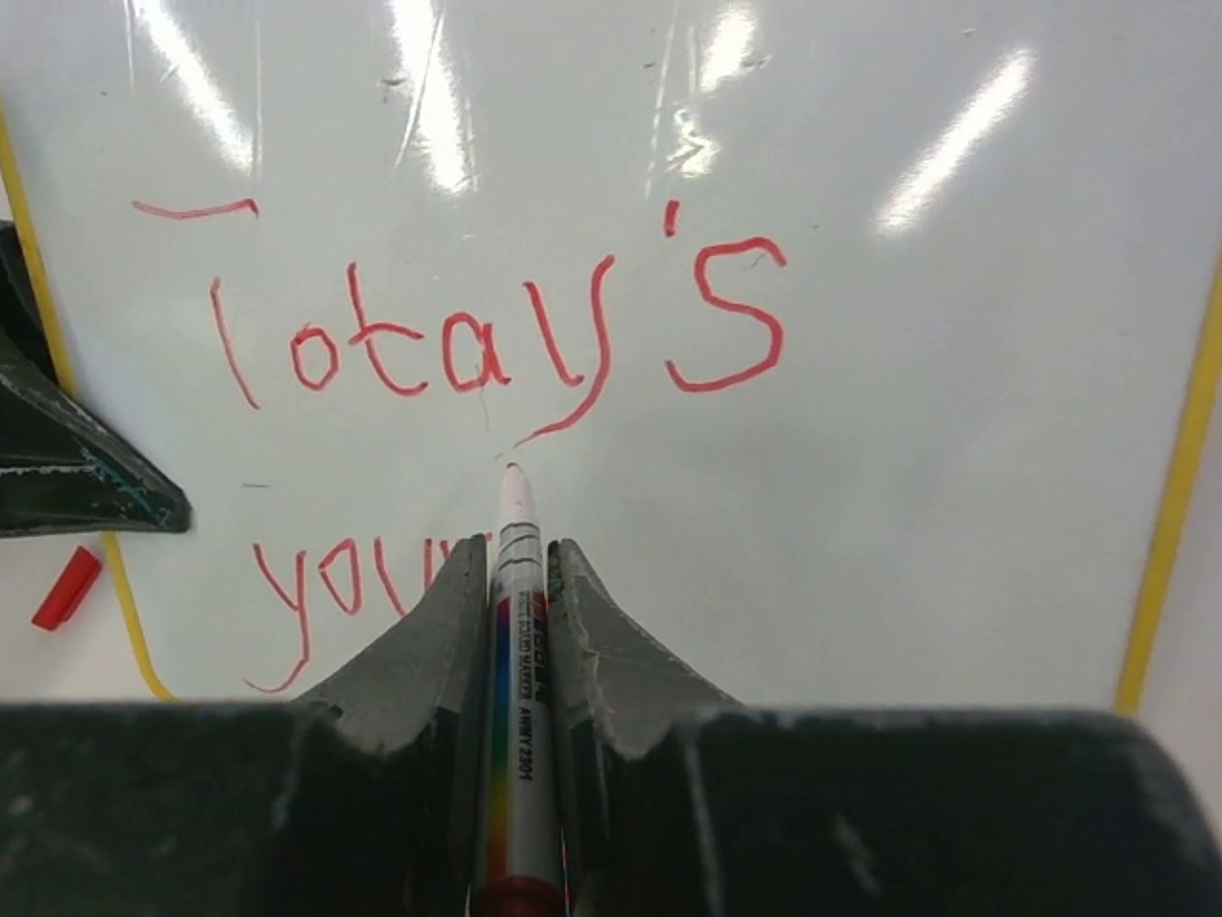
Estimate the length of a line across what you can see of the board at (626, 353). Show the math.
True size ~ 34.5 cm
Endpoints: (63, 353), (1196, 353)
Apparent size = 1196 - 63 = 1133 px
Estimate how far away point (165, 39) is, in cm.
24.0
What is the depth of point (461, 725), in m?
0.080
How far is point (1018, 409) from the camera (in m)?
0.223
